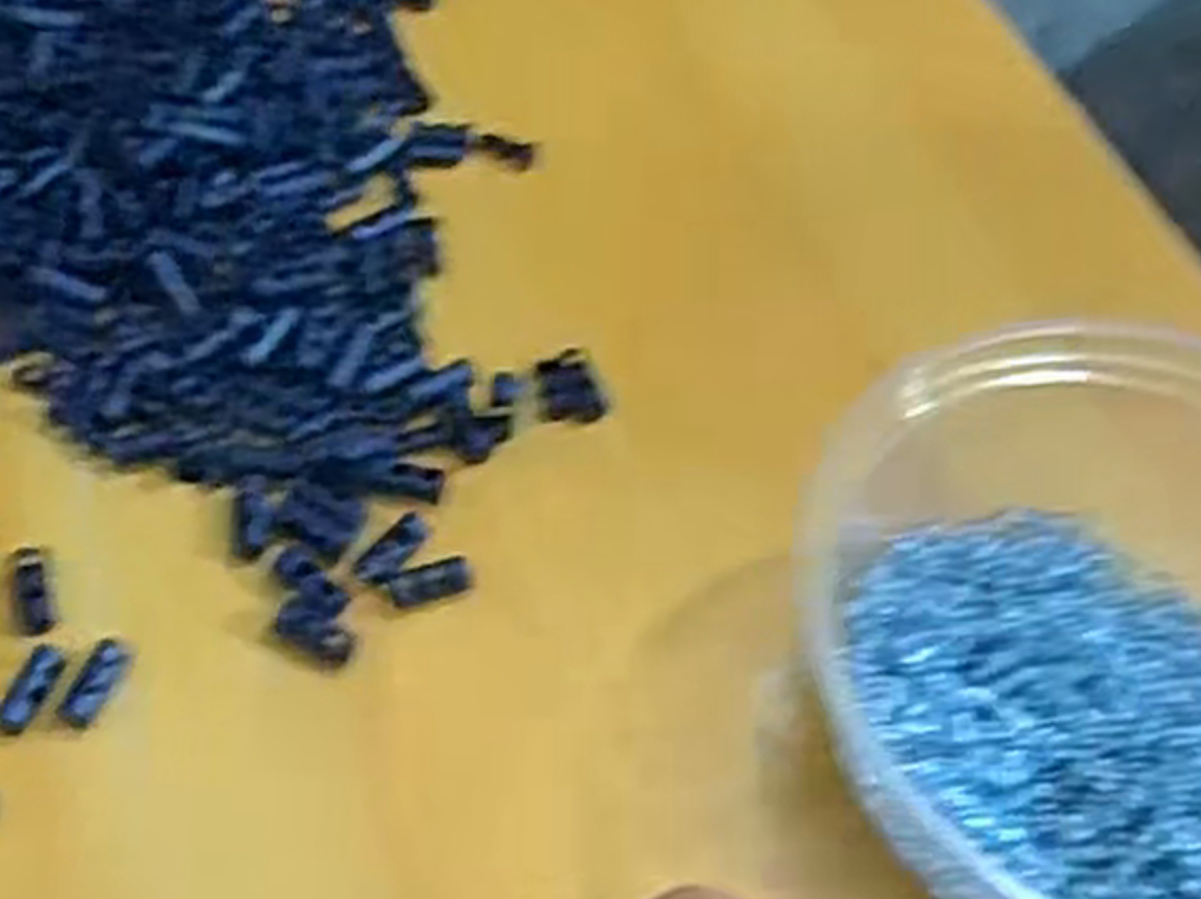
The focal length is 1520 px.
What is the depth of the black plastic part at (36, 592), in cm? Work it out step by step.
Endpoints: (27, 548), (37, 636)
Physical size ≈ 1.9 cm
Apparent size = √((37 - 27)² + (636 - 548)²) = 89 px
Distance = focal length · physical size / apparent size = 1520 · 1.9 / 89 = 32.4 cm
